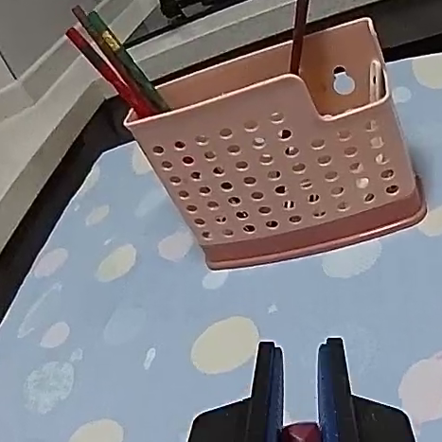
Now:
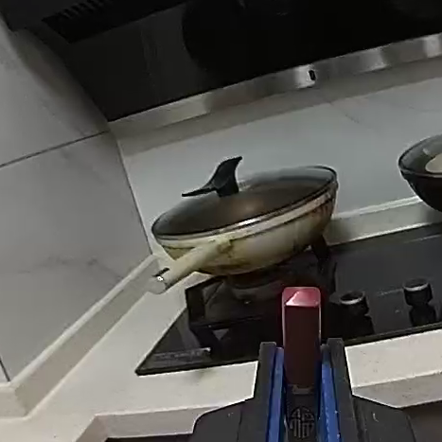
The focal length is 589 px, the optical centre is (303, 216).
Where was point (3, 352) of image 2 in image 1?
[8, 57]
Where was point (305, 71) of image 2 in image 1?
out of view
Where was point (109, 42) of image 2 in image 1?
out of view
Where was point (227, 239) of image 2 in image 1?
out of view
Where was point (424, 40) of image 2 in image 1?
out of view
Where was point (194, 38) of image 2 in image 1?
out of view
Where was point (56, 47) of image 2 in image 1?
out of view
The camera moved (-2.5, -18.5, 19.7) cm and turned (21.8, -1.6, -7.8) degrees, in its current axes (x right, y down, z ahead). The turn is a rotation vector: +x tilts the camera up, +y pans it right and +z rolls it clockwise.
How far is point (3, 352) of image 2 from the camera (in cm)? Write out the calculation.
Same point in image 1: (8, 57)
Lens distortion: too large to triangulate
Depth ≈ 77.7 cm
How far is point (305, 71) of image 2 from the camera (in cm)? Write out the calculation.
Same point in image 1: out of view, so can't triangulate
Depth ≈ 110.0 cm
